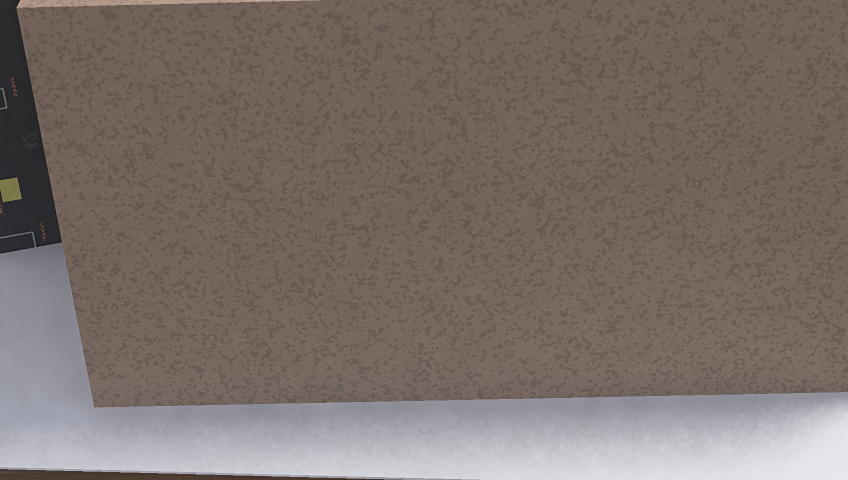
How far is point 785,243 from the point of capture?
27.63 inches

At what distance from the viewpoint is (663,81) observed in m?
0.655

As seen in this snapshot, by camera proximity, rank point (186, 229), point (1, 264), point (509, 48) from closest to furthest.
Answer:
point (509, 48)
point (186, 229)
point (1, 264)

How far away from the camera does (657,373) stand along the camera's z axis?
74.5 cm

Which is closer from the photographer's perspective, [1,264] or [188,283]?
[188,283]

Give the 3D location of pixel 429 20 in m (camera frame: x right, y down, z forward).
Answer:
(0.002, -0.093, 0.639)

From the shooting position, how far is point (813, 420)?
0.735 m

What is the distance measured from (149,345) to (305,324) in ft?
0.256

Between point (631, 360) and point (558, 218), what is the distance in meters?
0.093

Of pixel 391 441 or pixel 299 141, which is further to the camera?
pixel 391 441

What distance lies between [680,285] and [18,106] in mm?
377

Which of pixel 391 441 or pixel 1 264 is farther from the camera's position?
pixel 1 264

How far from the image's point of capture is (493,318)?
0.726 meters

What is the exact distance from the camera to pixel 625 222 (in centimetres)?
69.5

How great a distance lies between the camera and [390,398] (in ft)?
2.475

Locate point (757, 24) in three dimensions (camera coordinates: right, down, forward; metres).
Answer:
(0.142, -0.092, 0.639)

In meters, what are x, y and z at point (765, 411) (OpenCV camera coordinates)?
(0.169, 0.085, 0.741)

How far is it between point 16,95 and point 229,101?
217 millimetres

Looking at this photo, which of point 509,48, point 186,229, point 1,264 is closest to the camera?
point 509,48

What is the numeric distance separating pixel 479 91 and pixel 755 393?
22.2 cm

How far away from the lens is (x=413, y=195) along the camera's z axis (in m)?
0.687

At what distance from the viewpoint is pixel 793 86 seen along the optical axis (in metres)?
0.656

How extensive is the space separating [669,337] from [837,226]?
0.318 ft
